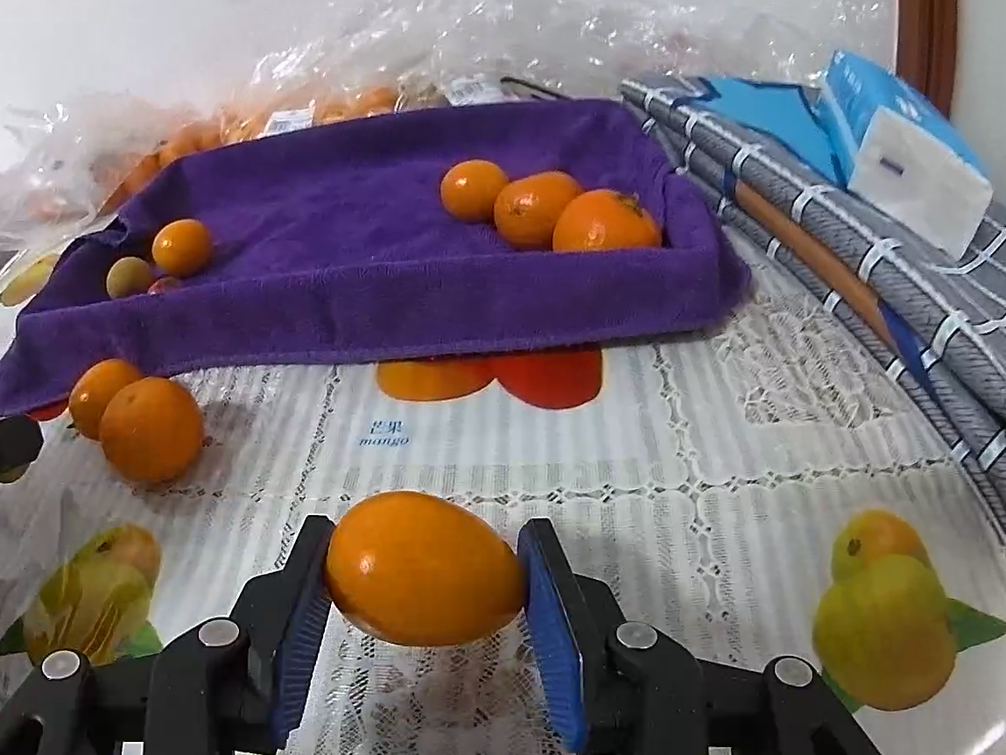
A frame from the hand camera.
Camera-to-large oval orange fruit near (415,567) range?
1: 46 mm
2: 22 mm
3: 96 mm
3: 96 mm

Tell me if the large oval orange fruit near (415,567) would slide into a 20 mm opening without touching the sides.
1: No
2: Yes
1: No

